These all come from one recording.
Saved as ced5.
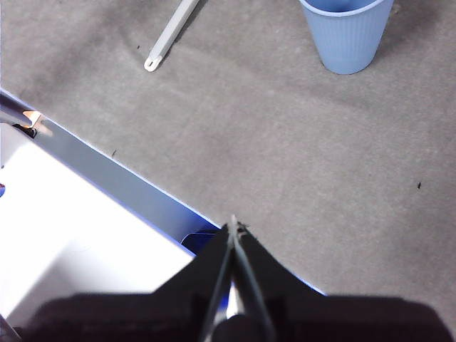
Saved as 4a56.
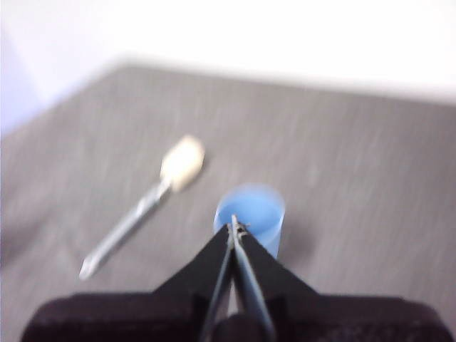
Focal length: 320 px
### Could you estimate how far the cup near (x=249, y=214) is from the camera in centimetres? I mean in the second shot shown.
Around 41.0 centimeters.

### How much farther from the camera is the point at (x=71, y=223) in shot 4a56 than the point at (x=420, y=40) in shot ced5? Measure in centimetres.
22.7 centimeters.

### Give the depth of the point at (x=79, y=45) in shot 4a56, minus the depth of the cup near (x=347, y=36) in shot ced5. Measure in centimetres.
85.0 centimeters.

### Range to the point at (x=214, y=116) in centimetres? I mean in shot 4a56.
Around 76.4 centimeters.

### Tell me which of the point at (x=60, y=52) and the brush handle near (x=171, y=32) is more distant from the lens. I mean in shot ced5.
The point at (x=60, y=52).

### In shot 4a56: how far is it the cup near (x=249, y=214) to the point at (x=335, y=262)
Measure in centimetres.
Around 14.2 centimeters.

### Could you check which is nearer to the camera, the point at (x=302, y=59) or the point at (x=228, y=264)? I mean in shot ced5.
The point at (x=228, y=264).

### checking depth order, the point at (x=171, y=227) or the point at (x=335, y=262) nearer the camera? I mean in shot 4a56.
The point at (x=335, y=262).

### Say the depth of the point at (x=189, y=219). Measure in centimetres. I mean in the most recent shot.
Around 53.3 centimeters.

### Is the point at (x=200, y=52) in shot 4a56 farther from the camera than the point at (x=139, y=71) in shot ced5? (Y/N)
Y.

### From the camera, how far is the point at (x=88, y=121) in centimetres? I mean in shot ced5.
Around 44.7 centimeters.

